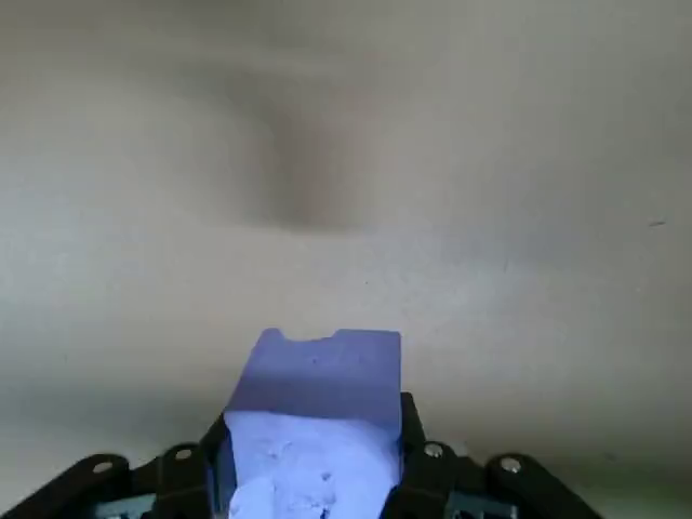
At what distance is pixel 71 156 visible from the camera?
26.9 centimetres

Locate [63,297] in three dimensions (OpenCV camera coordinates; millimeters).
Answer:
(-208, 27, 304)

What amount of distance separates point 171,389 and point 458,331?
22.9 cm

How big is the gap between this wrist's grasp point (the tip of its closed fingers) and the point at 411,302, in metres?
0.160

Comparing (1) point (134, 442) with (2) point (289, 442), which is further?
(1) point (134, 442)

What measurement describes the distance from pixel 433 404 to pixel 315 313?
0.124m

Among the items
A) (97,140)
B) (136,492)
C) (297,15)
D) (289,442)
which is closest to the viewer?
(136,492)

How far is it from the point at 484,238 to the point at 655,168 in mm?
117

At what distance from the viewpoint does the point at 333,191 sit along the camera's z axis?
0.907 feet

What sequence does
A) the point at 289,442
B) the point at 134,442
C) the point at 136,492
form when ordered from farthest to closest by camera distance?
the point at 134,442 > the point at 289,442 > the point at 136,492

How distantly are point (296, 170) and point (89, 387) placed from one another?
242mm

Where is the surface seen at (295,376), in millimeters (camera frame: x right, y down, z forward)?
(-18, 39, 143)

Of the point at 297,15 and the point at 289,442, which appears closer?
the point at 289,442

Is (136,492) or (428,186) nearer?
(136,492)

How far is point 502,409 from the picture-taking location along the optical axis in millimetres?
337

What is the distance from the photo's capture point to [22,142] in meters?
0.266

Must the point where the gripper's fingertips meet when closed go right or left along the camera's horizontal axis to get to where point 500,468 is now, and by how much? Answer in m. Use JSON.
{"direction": "right", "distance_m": 0.045}

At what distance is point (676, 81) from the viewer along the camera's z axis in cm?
25.2

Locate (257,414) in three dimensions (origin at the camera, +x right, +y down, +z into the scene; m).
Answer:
(-0.027, 0.046, 0.125)

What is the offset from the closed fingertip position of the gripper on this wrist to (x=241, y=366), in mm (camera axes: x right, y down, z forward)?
(-73, 26, 167)

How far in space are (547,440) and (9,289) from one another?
0.435 m

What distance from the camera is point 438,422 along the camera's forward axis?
341 mm

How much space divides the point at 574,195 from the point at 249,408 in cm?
25.1

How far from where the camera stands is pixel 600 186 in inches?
10.81

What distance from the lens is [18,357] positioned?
1.053ft

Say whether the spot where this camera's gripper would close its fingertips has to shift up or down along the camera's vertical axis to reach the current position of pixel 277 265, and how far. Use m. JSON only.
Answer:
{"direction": "up", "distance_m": 0.052}

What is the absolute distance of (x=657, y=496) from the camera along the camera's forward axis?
369mm
